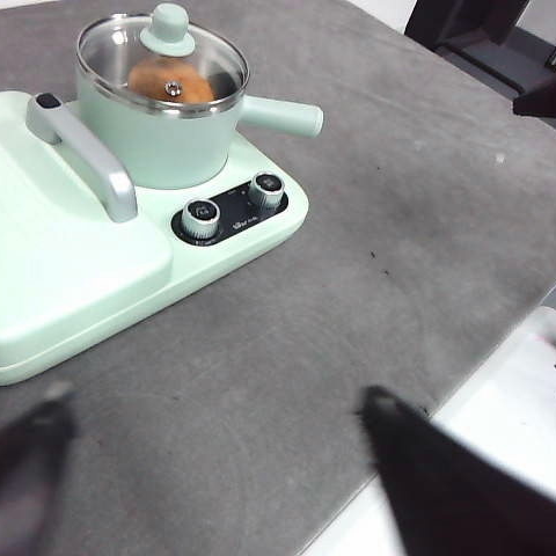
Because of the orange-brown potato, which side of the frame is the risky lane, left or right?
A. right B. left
B

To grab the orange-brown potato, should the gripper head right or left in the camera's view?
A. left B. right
A

